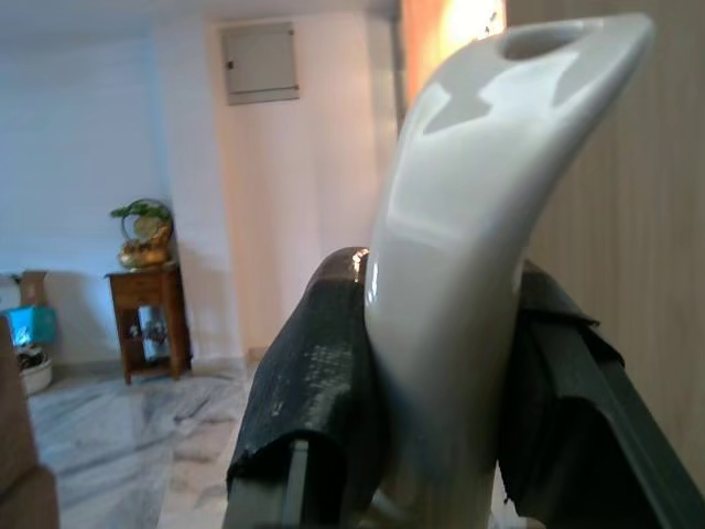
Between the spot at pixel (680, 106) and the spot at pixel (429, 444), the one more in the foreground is the spot at pixel (429, 444).
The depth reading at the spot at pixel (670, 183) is 86.3 cm.
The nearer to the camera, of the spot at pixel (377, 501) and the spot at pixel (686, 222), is the spot at pixel (377, 501).
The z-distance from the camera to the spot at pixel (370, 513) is 8.0 cm.
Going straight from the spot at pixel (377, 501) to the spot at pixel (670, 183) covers 101.4 cm.
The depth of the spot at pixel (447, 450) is 6.5 cm.
